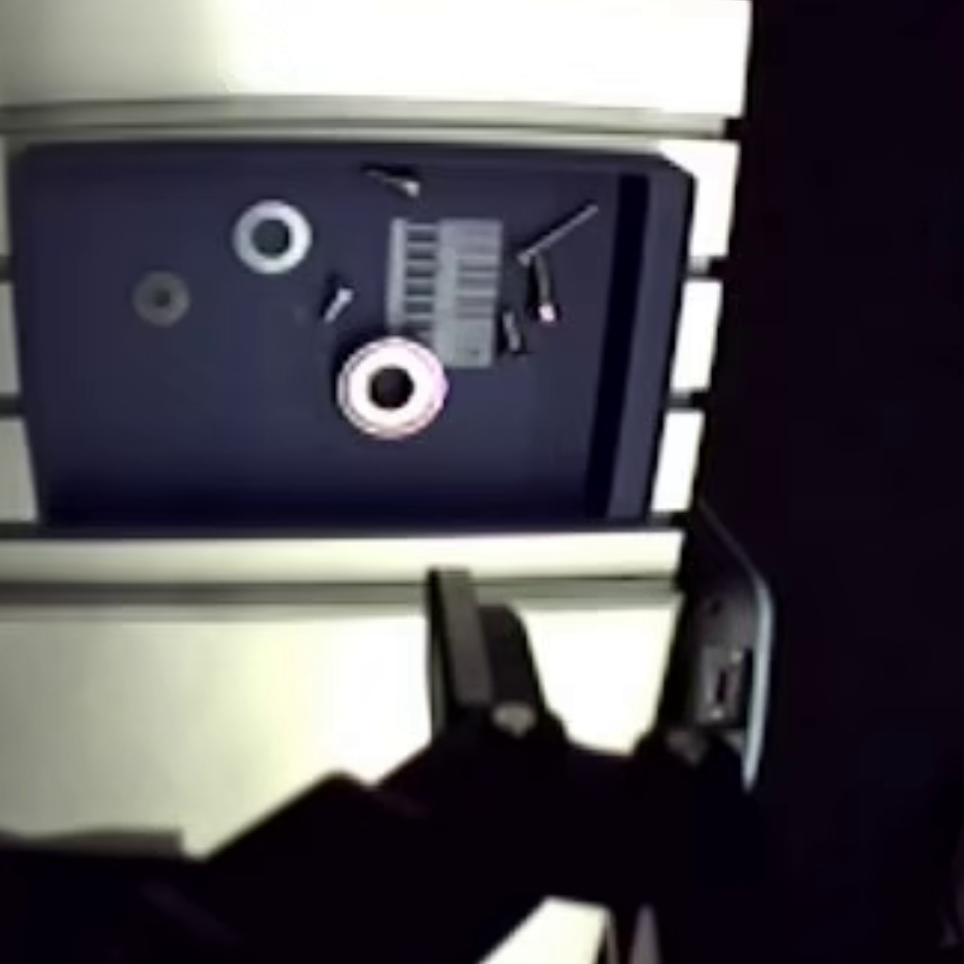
Measured across, the washer at (391, 379) comes to 35 millimetres.
In this image, the depth of the washer at (391, 379) is roughly 381 millimetres.
